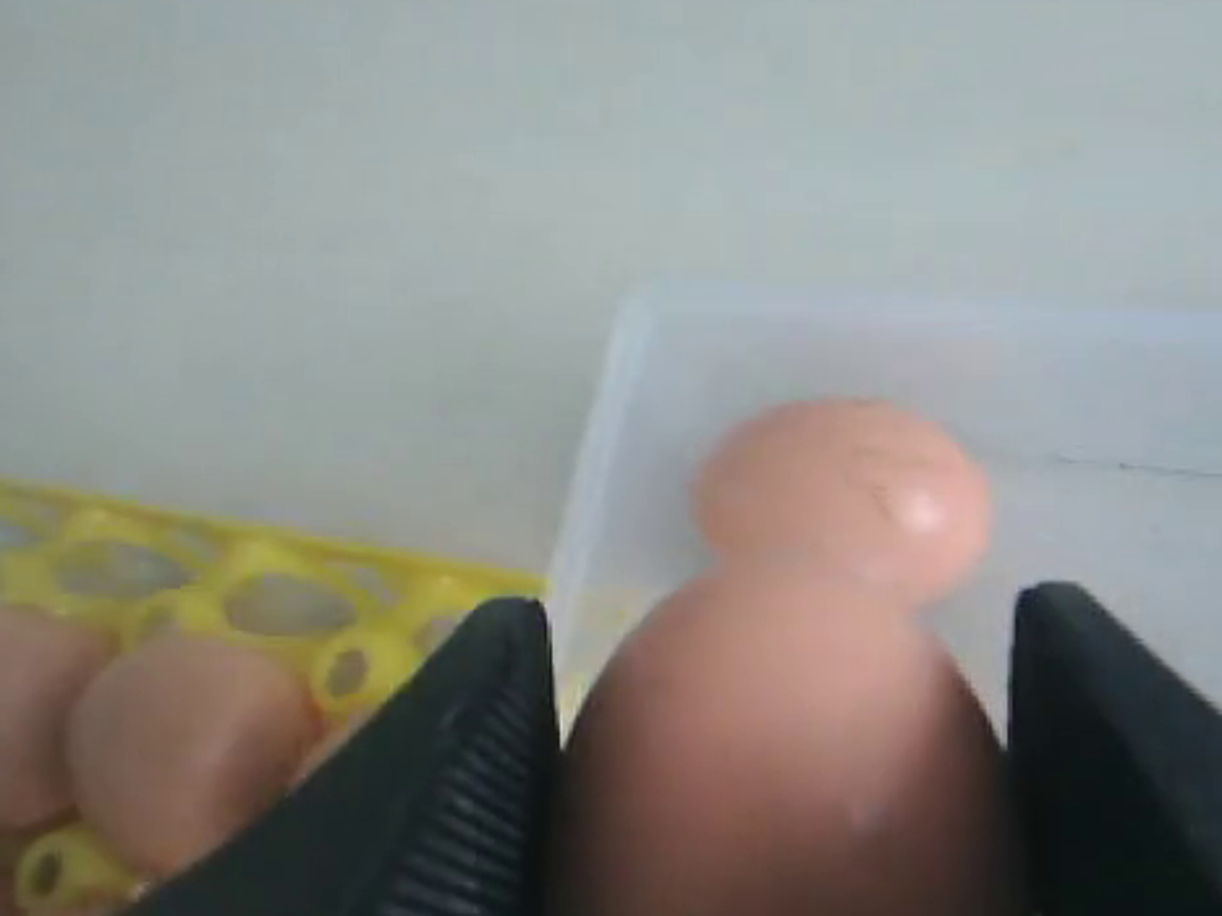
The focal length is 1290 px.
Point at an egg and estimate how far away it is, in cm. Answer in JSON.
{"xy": [786, 825], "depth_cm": 9.6}
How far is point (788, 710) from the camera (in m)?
0.101
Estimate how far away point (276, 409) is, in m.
0.326
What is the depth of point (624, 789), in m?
0.102
